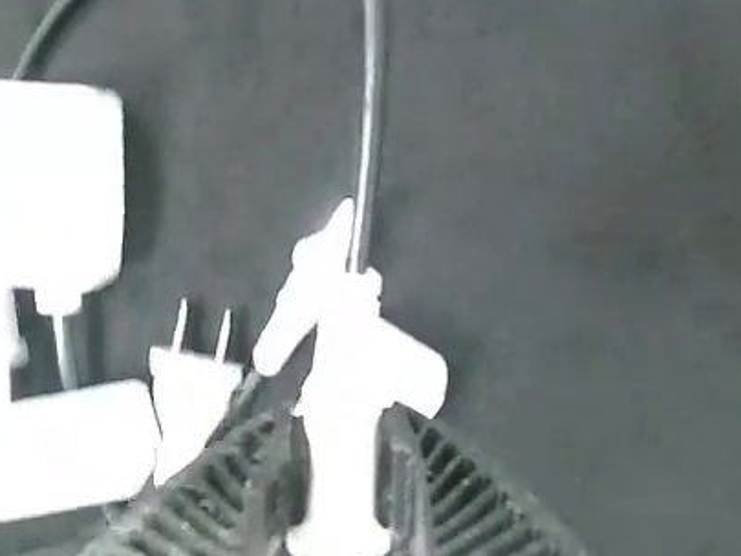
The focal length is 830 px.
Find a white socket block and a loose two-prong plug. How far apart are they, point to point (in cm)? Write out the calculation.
White socket block: pixel (41, 447), depth ≈ 20.8 cm
Loose two-prong plug: pixel (194, 381), depth ≈ 22.3 cm
Offset across the image ≈ 3.8 cm
Depth offset = 22.3 - 20.8 = 1.5 cm
Total distance = sqrt(offset across the image^2 + depth offset^2) = sqrt(3.8^2 + 1.5^2) = 4.1 cm
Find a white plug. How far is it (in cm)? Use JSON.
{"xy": [355, 363], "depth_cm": 13.2}
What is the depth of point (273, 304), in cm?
23.0
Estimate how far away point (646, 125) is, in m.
0.217
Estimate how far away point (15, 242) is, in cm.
21.4
